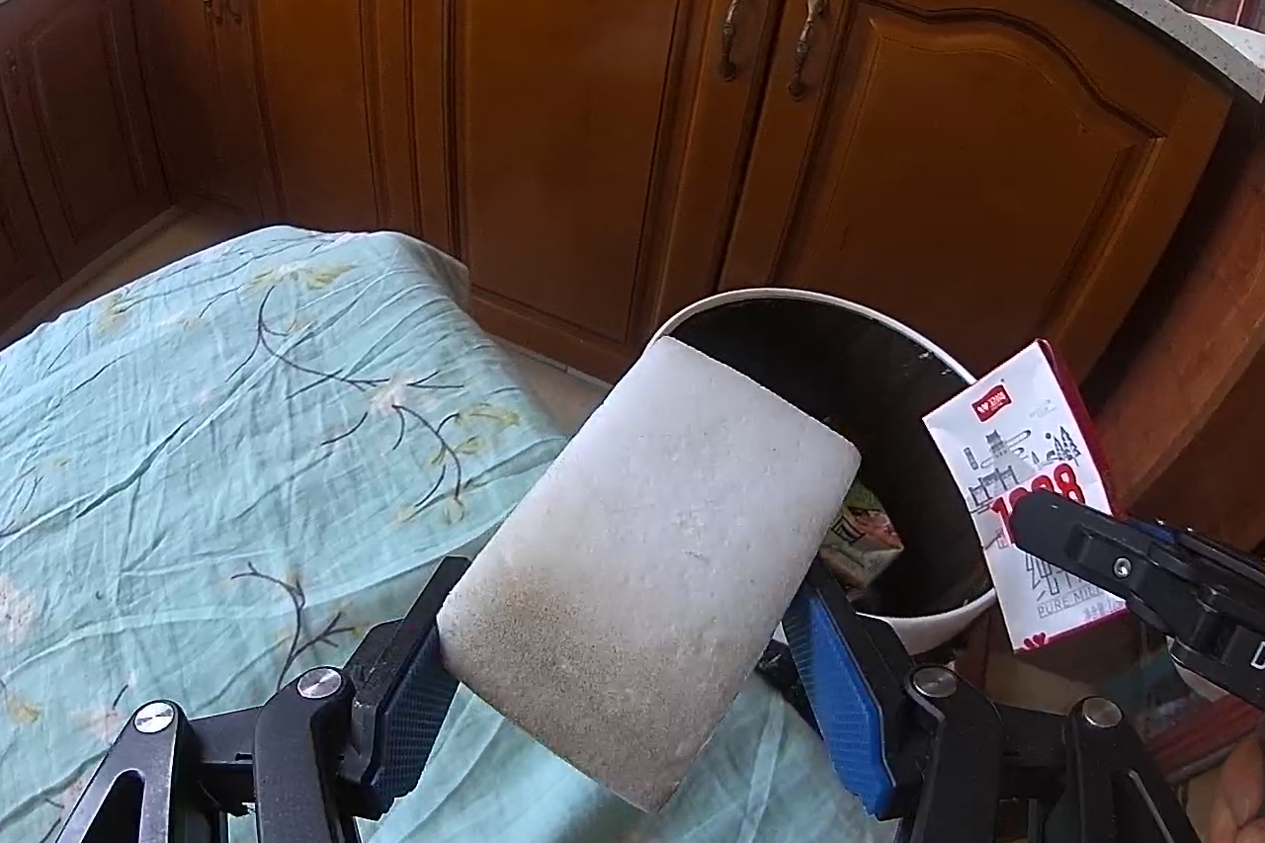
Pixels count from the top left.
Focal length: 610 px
Prompt: To pick up the white foam block, how wide is it across?
Response: 4.7 cm.

Prompt: The teal floral cloth or the white foam block, farther from camera?
Response: The teal floral cloth.

Prompt: What is the depth value of the round bin?
Response: 34.1 cm.

